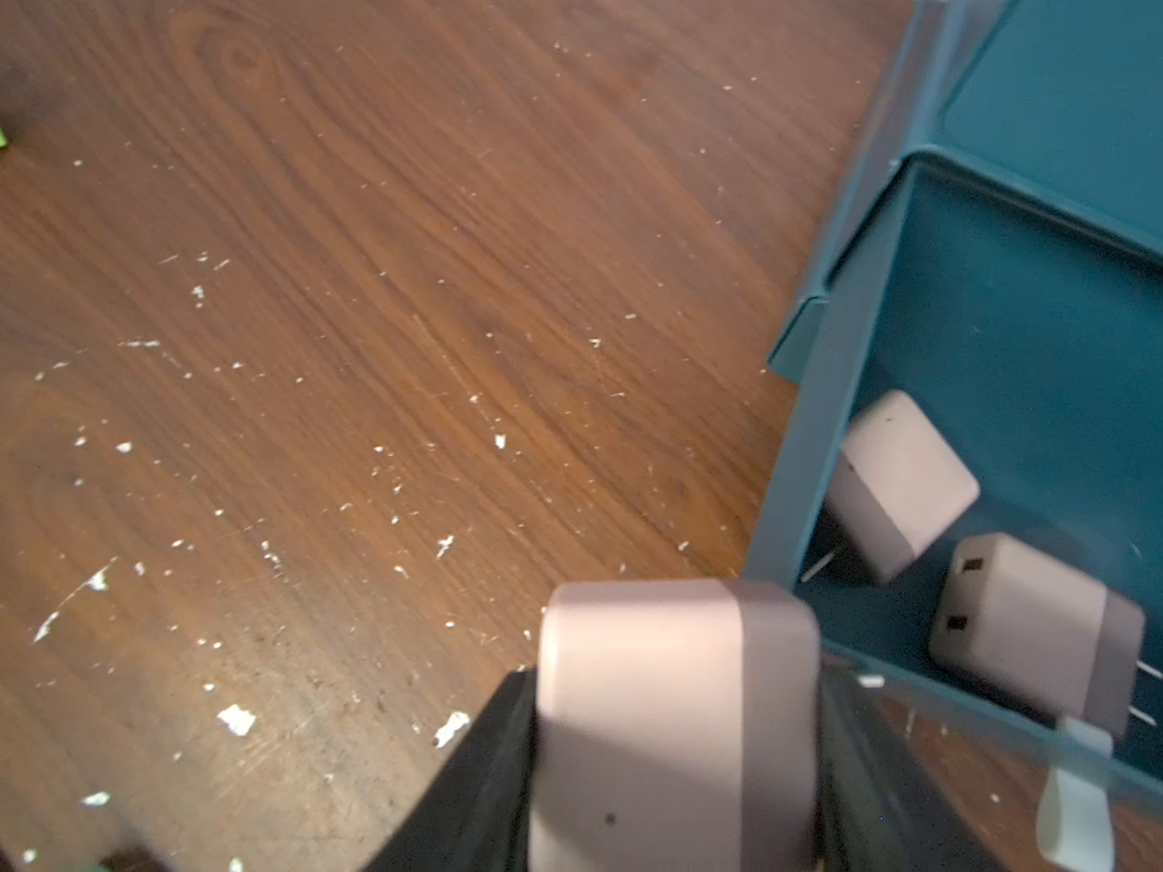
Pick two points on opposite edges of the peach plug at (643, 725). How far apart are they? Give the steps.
Real size ≈ 4.1 cm
Edges: (536, 725), (816, 725)
Size in pixels = 816 − 536 = 280 px
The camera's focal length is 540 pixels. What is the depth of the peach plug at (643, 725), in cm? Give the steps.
Depth = focal length × real size ÷ size in pixels = 540 × 4.1 ÷ 280 = 7.9 cm
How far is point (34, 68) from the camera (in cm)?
31.1
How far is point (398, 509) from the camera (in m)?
0.251
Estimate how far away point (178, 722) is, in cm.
21.5
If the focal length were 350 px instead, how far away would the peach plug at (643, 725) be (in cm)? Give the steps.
Depth = focal length × real size ÷ size in pixels = 350 × 4.1 ÷ 280 = 5.1 cm
